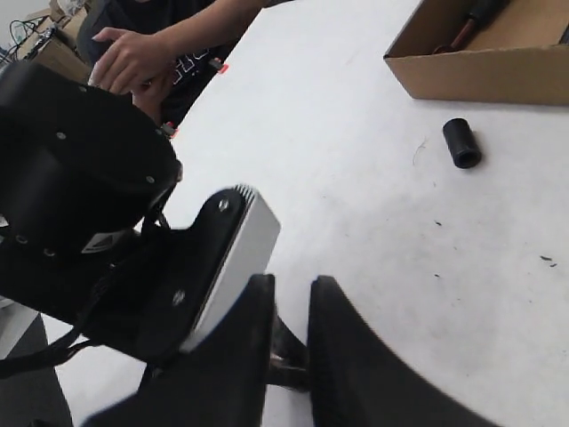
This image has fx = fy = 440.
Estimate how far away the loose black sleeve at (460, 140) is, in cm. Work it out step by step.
Physical size ≈ 3.8 cm
Edges: (453, 119), (471, 168)
Apparent size = √((471 − 453)² + (168 − 119)²) = 52 px
Depth = focal length × physical size ÷ apparent size = 440 × 3.8 ÷ 52 = 32.2 cm
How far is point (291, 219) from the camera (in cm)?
39.0
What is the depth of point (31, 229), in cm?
15.9
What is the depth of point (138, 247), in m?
0.205
